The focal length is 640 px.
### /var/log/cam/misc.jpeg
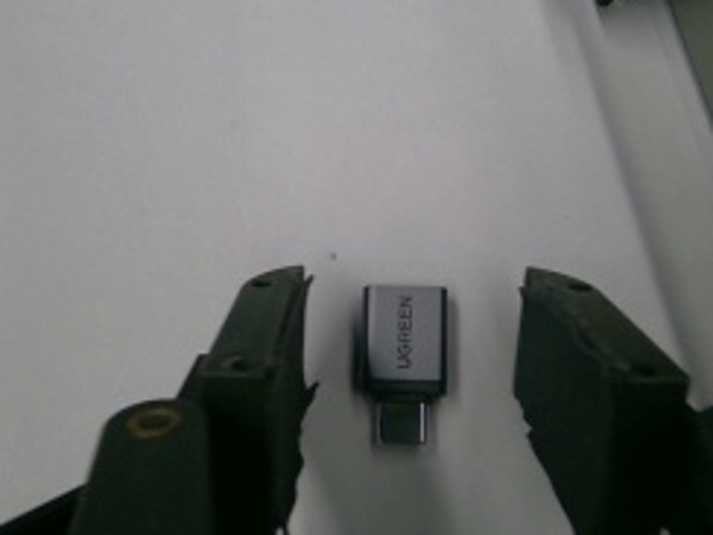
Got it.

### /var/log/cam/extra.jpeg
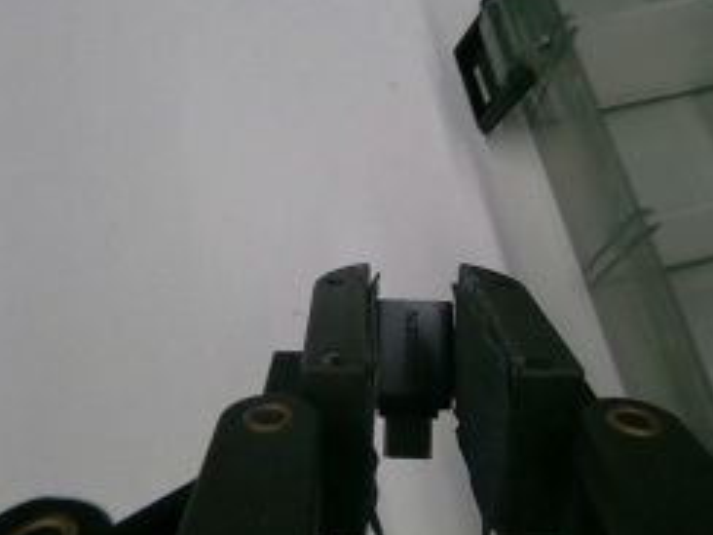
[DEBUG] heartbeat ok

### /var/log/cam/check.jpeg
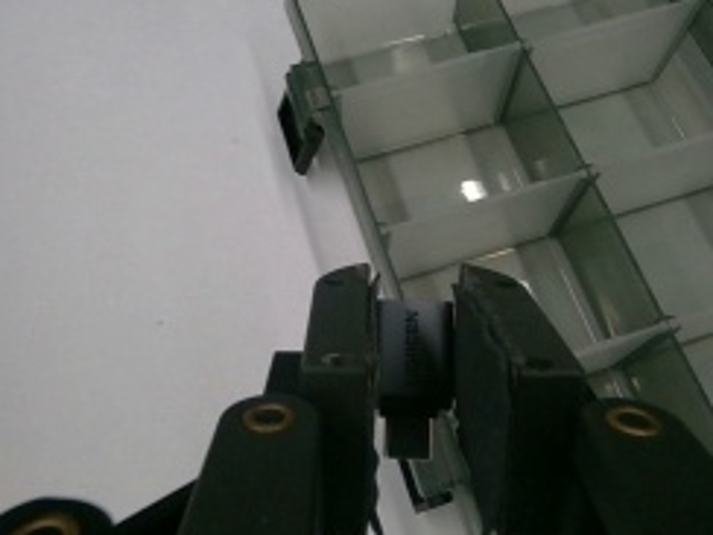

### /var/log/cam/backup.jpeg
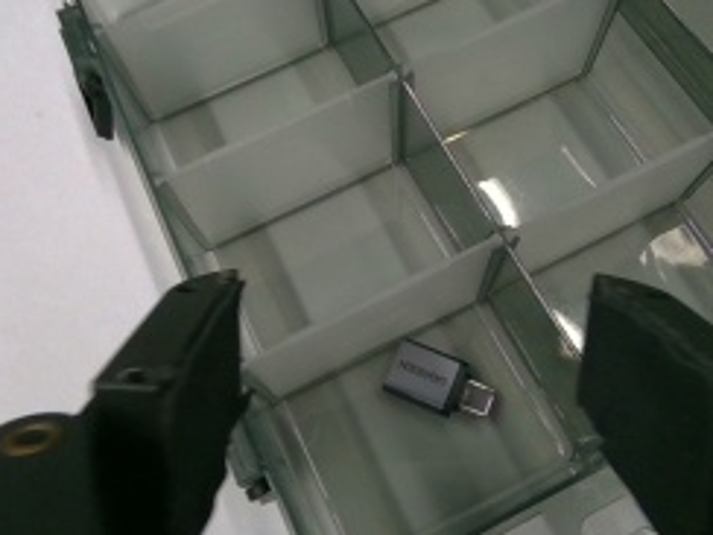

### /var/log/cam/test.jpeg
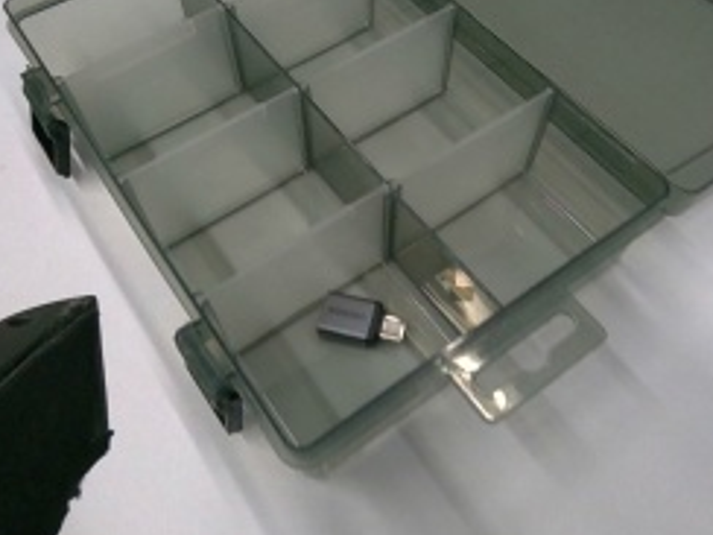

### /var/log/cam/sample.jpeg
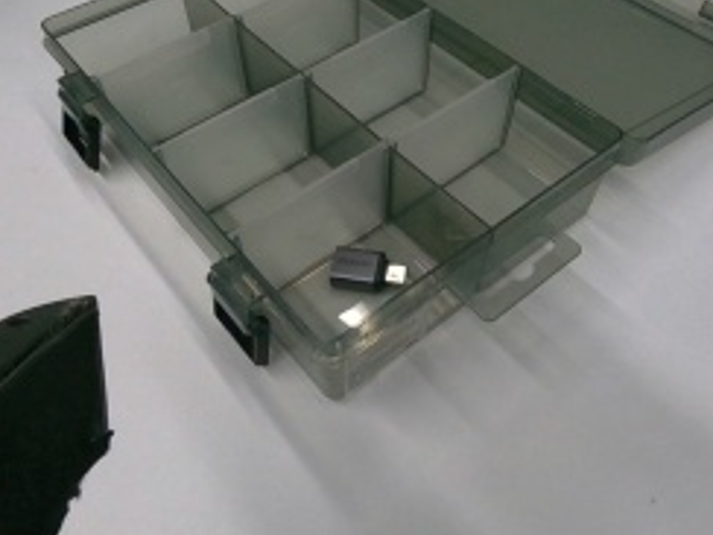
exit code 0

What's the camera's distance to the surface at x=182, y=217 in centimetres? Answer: Looks like 23.5cm.
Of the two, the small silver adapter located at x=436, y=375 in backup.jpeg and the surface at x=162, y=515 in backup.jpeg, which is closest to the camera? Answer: The surface at x=162, y=515 in backup.jpeg is closer.
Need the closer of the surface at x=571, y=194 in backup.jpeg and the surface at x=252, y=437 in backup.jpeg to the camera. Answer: Going with the surface at x=252, y=437 in backup.jpeg.
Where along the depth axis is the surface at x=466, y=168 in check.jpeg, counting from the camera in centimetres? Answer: Around 22.8cm.
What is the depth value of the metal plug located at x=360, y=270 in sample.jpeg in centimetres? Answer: Somewhere near 22.3cm.
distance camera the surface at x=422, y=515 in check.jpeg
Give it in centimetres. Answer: Somewhere near 18.6cm.
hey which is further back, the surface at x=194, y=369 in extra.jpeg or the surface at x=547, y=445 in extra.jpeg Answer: The surface at x=194, y=369 in extra.jpeg is further.
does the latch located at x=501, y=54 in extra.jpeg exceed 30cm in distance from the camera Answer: no
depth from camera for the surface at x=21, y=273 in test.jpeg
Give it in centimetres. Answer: That's 21.8cm.
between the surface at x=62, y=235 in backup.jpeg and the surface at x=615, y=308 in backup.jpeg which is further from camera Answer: The surface at x=62, y=235 in backup.jpeg, by depth.
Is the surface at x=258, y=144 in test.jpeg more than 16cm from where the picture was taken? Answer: yes
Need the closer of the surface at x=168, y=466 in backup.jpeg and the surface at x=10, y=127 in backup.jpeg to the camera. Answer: The surface at x=168, y=466 in backup.jpeg is closer to the camera.
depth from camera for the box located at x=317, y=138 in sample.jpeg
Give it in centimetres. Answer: Looks like 25.3cm.
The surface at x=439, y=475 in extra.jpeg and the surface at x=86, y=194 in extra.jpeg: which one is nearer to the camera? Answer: The surface at x=439, y=475 in extra.jpeg.
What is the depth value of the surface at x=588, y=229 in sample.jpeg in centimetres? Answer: The surface at x=588, y=229 in sample.jpeg sits about 24.2cm away.
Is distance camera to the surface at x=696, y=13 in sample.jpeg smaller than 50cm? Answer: yes
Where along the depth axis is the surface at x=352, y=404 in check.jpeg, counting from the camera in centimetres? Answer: About 7.0cm from the camera.
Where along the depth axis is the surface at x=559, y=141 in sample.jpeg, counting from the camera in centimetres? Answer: 23.9cm from the camera.
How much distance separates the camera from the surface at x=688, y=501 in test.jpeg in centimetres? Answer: 17.8cm or so.
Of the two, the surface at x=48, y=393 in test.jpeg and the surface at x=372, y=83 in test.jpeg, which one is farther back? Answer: The surface at x=372, y=83 in test.jpeg, it's more distant.
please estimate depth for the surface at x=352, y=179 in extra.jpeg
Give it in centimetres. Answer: 17.7cm.
